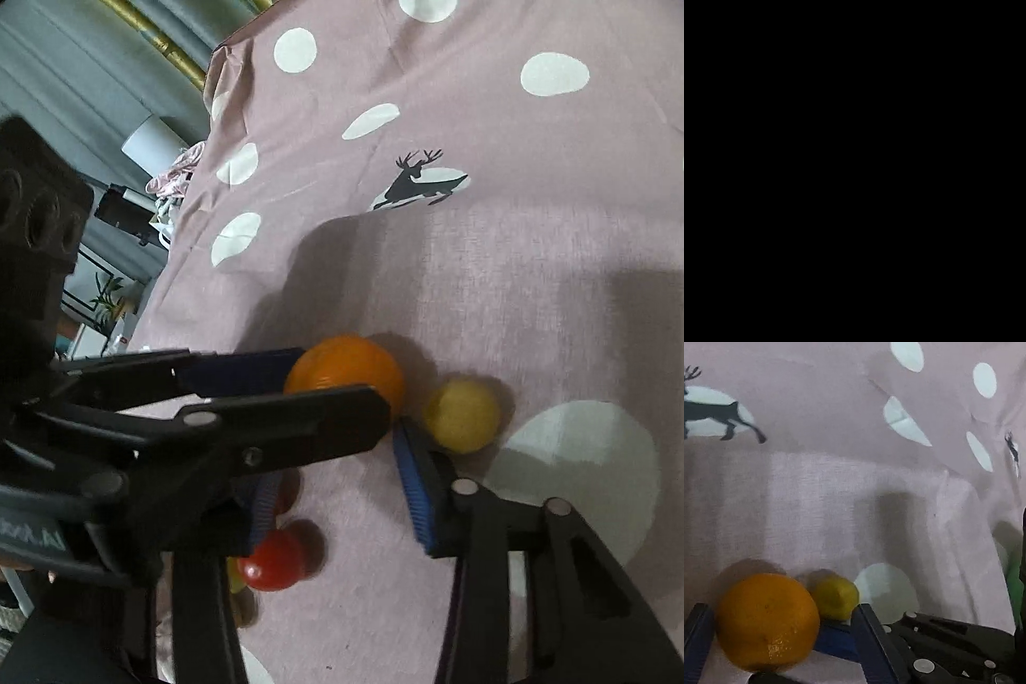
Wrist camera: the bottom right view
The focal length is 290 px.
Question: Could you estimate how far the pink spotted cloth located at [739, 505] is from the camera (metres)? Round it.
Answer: 0.14

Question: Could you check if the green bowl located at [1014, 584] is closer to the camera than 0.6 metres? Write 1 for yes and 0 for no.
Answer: 1

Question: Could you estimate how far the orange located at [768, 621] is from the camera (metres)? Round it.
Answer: 0.10

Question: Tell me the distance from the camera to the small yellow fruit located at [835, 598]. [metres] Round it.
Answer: 0.15

